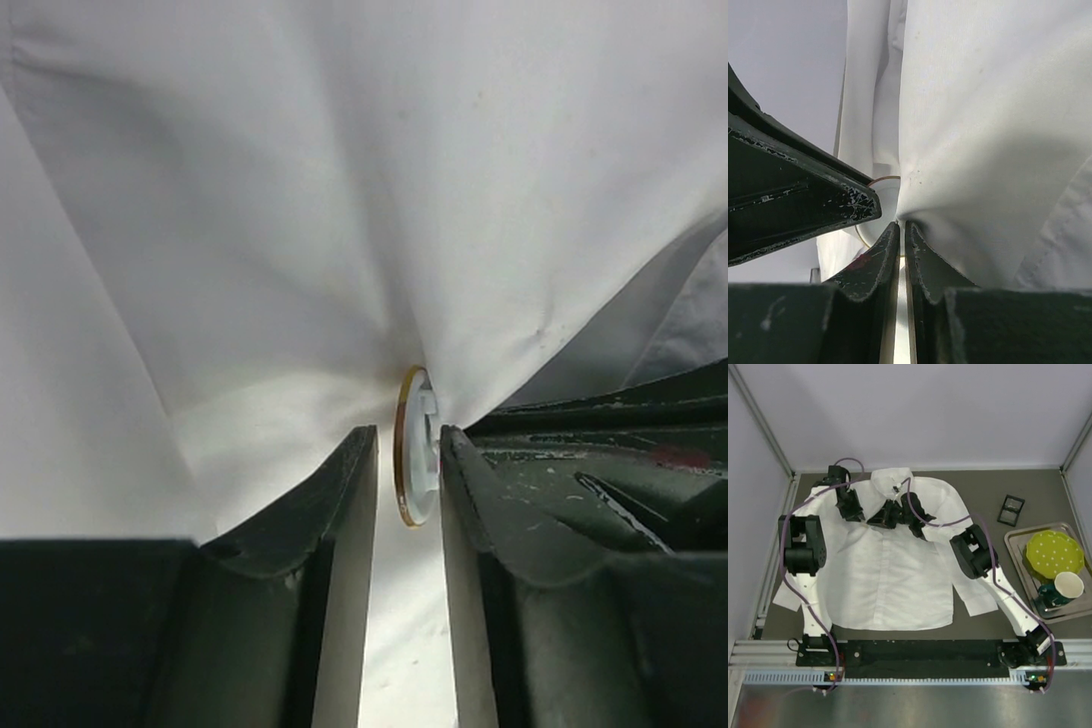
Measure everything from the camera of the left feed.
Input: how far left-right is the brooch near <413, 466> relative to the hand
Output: 0.2 centimeters right
